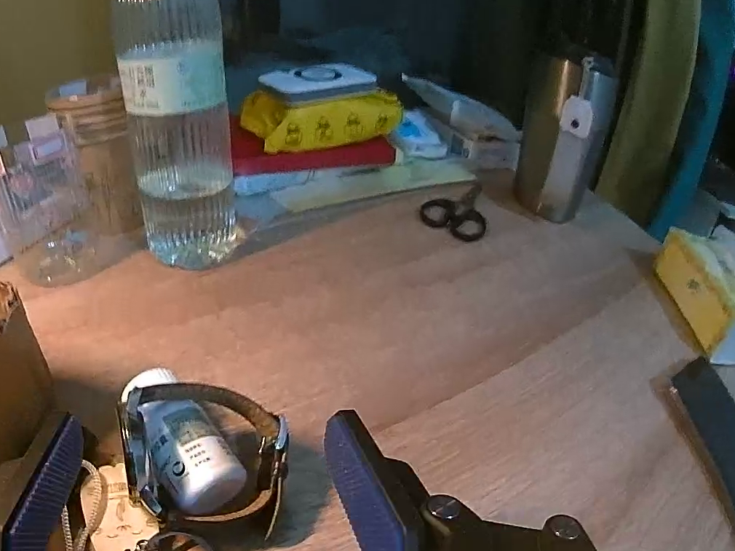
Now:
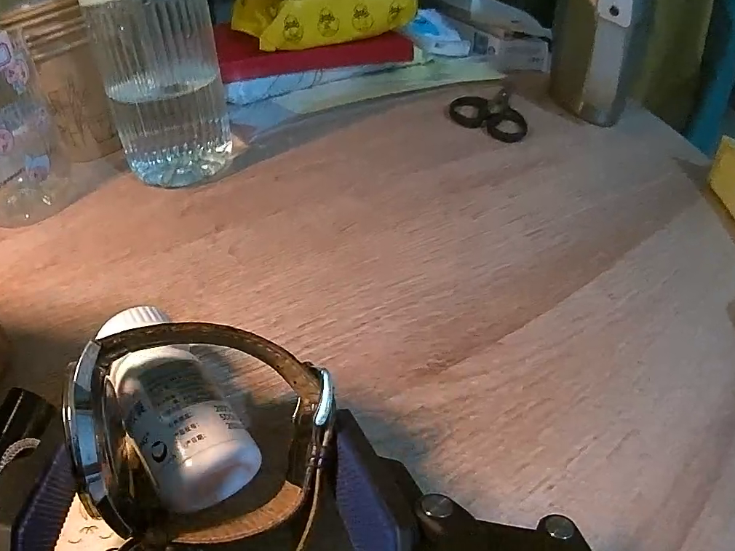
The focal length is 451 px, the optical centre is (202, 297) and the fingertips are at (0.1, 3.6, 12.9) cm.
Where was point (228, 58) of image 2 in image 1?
[237, 156]
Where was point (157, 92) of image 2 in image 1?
[181, 192]
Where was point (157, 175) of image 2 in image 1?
[171, 257]
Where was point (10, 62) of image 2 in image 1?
[64, 151]
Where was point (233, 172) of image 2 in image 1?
[234, 260]
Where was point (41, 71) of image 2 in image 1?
[82, 155]
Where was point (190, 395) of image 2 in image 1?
[200, 431]
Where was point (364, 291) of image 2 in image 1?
[331, 366]
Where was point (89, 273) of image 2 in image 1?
[116, 335]
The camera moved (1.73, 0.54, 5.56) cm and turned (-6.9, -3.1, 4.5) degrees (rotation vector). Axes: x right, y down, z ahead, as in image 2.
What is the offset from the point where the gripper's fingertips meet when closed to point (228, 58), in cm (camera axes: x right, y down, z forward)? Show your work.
Same point in image 1: (237, 156)
Lens distortion: too large to triangulate
Estimated depth ≈ 27.5 cm
Right of the camera ≈ 1.8 cm
Down from the camera ≈ -16.3 cm
From the fingertips = (right, down, depth) - fingertips = (1.8, -16.3, 27.5) - (0.1, 3.6, 12.9) = (1.7, -19.9, 14.6) cm
Would closing now pinch that exact spot? no
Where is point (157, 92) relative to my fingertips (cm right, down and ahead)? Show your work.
Same point in image 1: (181, 192)
Lens distortion: too large to triangulate
Estimated depth ≈ 20.3 cm
Right of the camera ≈ -2.2 cm
Down from the camera ≈ -10.0 cm
From the fingertips = (right, down, depth) - fingertips = (-2.2, -10.0, 20.3) - (0.1, 3.6, 12.9) = (-2.3, -13.6, 7.4) cm
Would closing now pinch that exact spot? no
